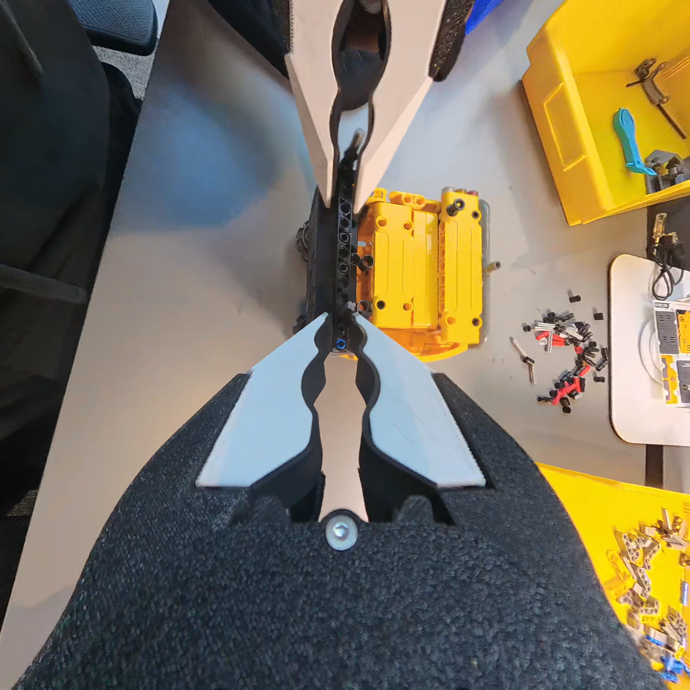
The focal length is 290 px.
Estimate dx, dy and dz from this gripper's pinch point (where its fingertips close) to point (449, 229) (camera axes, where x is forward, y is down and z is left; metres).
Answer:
(0.013, -0.052, -0.060)

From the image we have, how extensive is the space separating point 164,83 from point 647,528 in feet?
2.120

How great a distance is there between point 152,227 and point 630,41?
0.573 meters

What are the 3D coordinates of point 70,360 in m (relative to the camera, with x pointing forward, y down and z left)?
(0.218, 0.012, 0.207)

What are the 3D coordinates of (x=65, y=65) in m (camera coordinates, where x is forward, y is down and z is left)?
(0.182, -0.176, 0.176)

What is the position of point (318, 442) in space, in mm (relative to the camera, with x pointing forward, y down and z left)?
(77, 26, 7)

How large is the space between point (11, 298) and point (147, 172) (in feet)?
0.434

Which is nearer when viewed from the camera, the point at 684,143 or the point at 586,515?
the point at 586,515

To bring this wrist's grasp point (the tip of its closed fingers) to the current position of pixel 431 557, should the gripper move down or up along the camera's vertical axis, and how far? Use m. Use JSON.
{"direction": "down", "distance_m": 0.050}

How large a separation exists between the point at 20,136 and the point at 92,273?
3.43 inches

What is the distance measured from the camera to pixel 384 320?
163 mm

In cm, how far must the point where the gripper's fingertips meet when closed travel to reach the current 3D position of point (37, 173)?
20.2

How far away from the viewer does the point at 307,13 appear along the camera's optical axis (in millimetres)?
119

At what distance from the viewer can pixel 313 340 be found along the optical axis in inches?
4.42

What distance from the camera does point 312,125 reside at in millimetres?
137

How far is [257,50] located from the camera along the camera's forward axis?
265 millimetres

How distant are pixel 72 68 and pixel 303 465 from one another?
0.291m

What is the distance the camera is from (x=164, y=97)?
242mm

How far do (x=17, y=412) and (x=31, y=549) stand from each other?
96 mm

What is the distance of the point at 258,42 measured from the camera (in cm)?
25.9

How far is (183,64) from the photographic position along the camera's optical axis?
248 millimetres

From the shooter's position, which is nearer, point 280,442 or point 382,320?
point 280,442

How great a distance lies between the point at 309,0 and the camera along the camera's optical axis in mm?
117

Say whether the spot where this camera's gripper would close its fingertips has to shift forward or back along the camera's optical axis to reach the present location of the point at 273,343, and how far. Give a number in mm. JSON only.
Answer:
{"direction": "forward", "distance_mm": 95}

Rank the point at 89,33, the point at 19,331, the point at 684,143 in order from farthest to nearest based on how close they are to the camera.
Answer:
the point at 684,143 > the point at 89,33 > the point at 19,331

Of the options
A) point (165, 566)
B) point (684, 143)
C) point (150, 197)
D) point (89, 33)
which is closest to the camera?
point (165, 566)

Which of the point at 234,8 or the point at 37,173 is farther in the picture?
the point at 234,8
